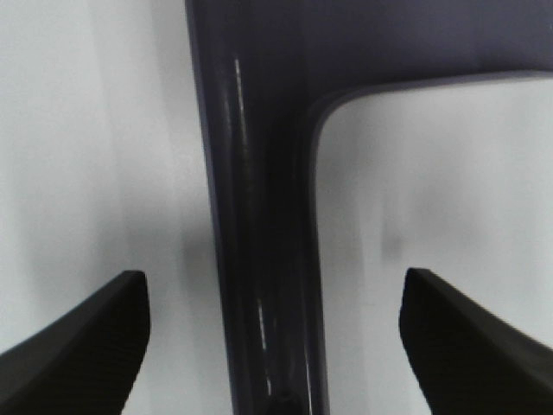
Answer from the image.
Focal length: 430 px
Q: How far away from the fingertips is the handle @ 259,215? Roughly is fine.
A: Approx. 28 mm
